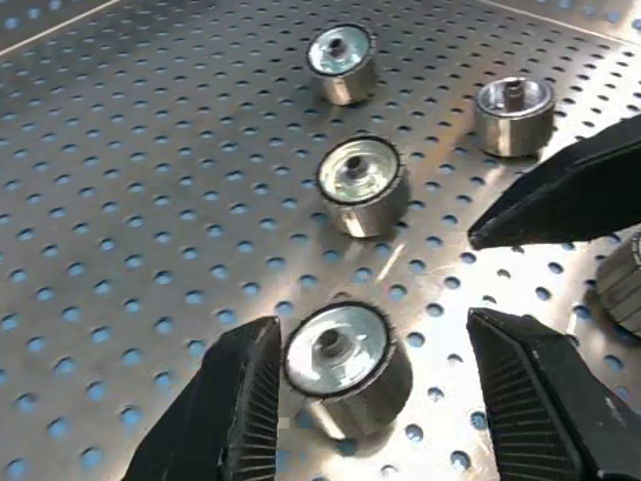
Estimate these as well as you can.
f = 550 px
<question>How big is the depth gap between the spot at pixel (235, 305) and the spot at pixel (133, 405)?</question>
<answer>2.8 centimeters.</answer>
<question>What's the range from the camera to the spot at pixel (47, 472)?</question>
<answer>15.9 centimeters.</answer>
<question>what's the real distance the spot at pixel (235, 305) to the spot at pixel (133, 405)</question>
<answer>5.0 centimeters.</answer>
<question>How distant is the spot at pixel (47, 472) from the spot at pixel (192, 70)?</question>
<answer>22.3 centimeters.</answer>
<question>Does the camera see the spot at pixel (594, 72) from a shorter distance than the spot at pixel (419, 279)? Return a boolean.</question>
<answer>False</answer>
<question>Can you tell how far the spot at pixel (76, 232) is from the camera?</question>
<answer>22.6 centimeters.</answer>
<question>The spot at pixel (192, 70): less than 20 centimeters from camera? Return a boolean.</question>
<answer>False</answer>
